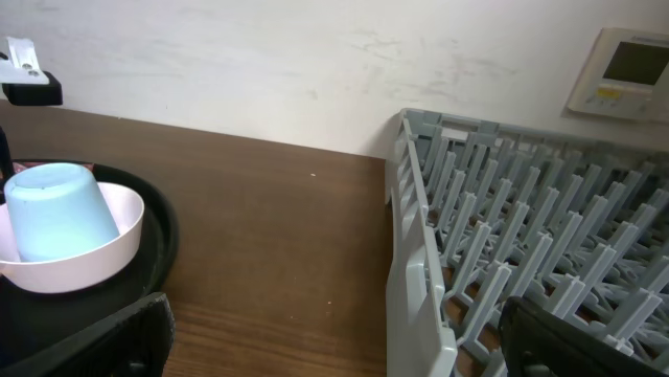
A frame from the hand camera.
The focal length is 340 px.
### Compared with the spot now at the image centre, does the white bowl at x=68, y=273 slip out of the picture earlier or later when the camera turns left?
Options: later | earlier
later

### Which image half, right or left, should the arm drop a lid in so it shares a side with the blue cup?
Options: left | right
left

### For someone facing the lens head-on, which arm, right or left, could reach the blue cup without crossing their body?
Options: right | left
right

